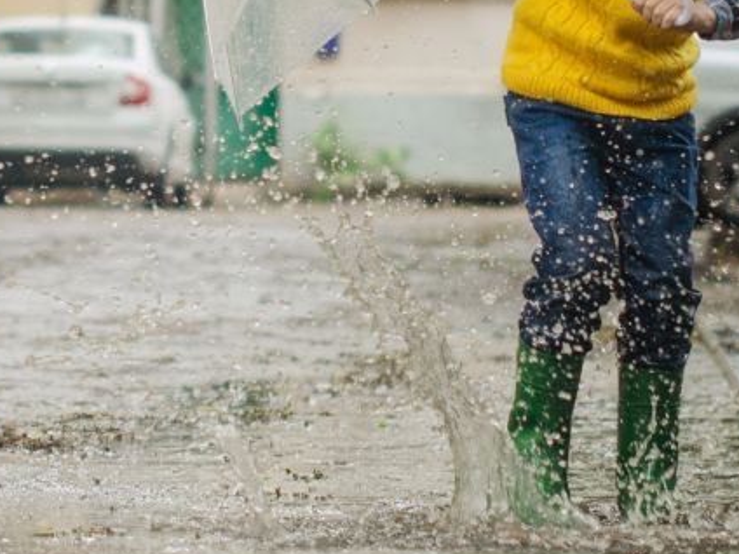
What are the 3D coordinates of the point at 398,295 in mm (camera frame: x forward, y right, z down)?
(7071, 63, 40)

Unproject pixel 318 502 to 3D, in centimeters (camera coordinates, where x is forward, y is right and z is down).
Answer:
(640, -10, 45)

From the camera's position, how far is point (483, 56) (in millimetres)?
33849

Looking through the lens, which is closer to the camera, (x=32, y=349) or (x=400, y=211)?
(x=32, y=349)

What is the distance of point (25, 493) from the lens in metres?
6.59

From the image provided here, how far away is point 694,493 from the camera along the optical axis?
6.56m

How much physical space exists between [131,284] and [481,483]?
8.80 m

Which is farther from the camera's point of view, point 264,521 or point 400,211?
point 400,211

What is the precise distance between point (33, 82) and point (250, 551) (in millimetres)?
20402

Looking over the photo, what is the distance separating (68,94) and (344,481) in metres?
19.2

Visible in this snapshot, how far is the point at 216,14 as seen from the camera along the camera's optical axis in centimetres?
597

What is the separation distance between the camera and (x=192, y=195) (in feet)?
90.7

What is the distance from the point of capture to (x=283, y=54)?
621 centimetres

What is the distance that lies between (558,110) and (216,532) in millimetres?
1020

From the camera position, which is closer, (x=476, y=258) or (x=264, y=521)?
(x=264, y=521)

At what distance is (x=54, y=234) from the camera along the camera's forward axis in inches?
767

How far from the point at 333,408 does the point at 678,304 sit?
8.57ft

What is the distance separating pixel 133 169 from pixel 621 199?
2004 centimetres

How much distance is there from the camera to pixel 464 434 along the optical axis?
6.17 metres

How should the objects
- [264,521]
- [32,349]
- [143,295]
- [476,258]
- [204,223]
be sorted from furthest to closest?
1. [204,223]
2. [476,258]
3. [143,295]
4. [32,349]
5. [264,521]

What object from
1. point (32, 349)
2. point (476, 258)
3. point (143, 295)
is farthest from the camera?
point (476, 258)

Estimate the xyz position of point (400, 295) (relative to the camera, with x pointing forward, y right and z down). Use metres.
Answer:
(7.06, 0.07, 0.04)

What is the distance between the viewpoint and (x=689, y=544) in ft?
18.8
